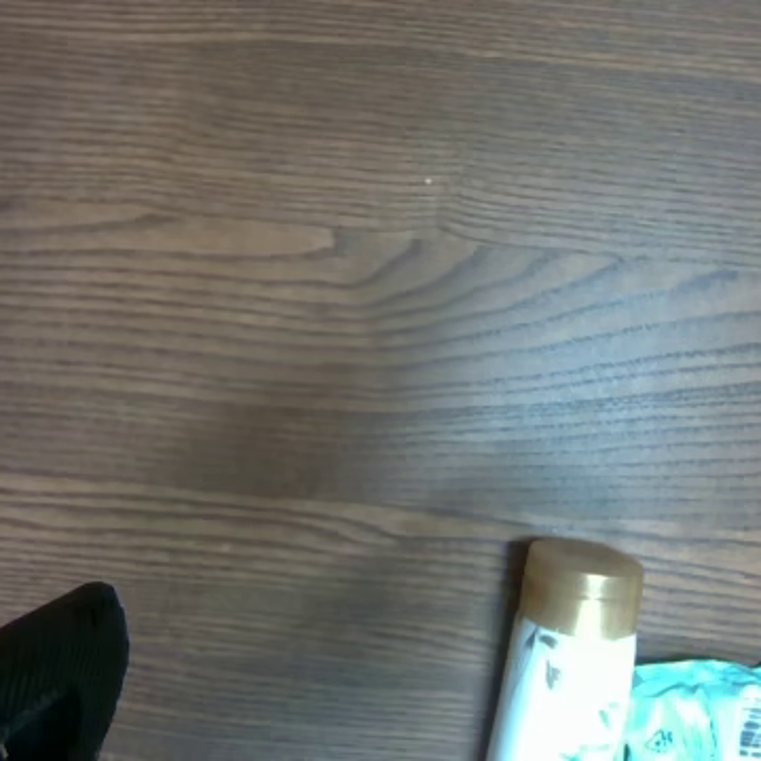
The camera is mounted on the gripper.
The lateral move that lines the hand up with the mint-green packet is 0.098 m to the right.
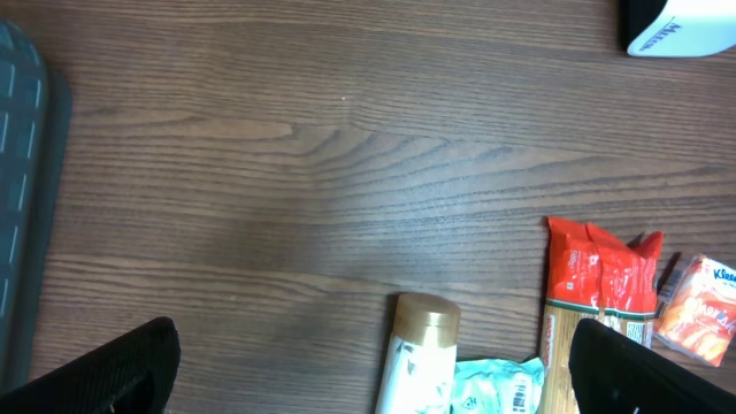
The lateral move that lines the hand up with the small orange packet located at (696, 308) is 0.254 m to the right.
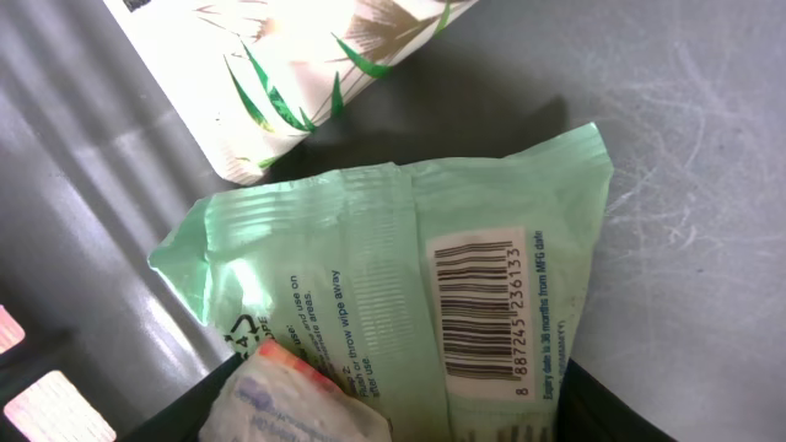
The lateral move that lines the hand up with the barcode located at (479, 265) is 0.014 m to the right.
